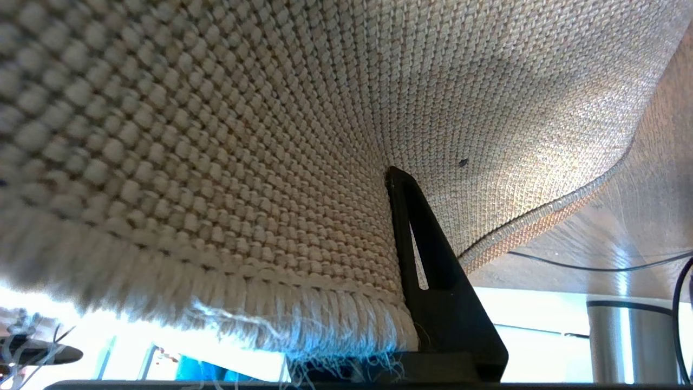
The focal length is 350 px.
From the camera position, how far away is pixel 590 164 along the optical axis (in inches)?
5.28

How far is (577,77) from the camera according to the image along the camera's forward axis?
0.097 meters

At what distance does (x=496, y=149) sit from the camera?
114 mm

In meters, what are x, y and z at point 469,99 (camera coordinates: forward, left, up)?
(0.098, -0.035, 0.029)

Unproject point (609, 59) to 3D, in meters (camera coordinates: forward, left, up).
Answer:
(0.094, -0.072, 0.039)

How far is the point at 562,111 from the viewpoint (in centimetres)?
10.7

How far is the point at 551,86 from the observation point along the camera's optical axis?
9.7 cm

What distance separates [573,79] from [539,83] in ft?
0.037

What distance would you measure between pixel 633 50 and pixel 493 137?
4.1cm

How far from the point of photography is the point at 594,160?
0.133m

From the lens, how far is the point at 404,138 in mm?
101

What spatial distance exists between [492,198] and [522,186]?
0.012 metres

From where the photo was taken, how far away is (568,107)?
4.19 inches

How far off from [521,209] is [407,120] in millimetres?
78

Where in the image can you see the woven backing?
(243, 163)
